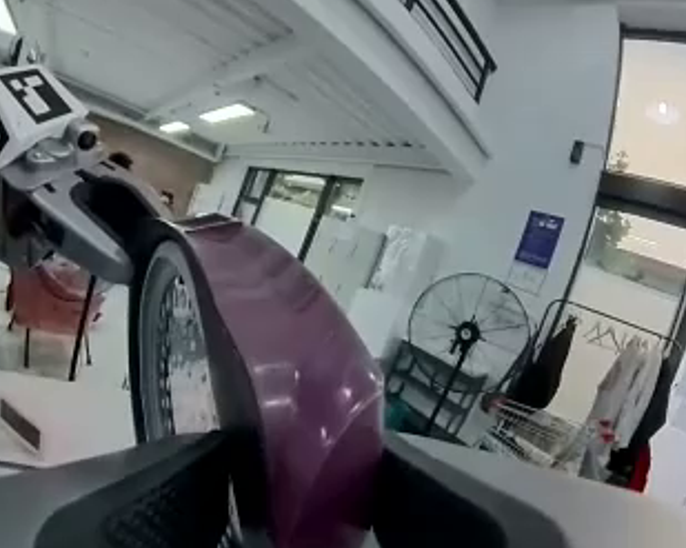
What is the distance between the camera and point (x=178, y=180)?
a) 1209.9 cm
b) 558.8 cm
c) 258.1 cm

b)

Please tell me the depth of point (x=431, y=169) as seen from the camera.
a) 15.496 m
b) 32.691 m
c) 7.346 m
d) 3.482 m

d)

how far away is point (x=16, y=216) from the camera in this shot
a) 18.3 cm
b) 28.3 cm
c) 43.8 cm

a)

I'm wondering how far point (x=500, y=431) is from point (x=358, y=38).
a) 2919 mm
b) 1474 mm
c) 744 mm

a)

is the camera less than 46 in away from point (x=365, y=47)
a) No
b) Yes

a)

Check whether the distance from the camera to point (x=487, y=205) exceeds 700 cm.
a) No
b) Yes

a)

